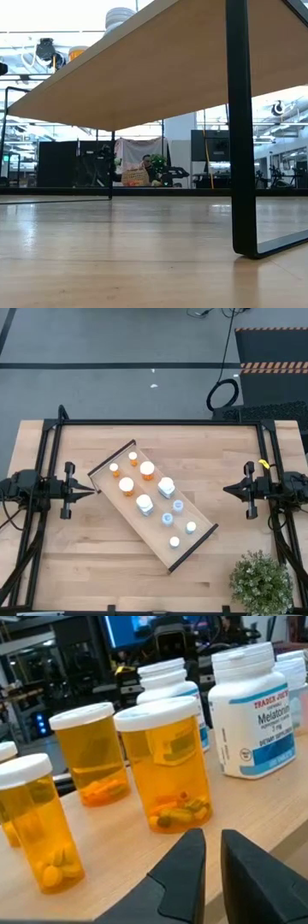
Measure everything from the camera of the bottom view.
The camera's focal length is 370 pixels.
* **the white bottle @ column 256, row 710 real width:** 5.2 centimetres
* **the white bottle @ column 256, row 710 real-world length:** 8.5 centimetres
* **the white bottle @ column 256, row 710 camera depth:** 24.0 centimetres
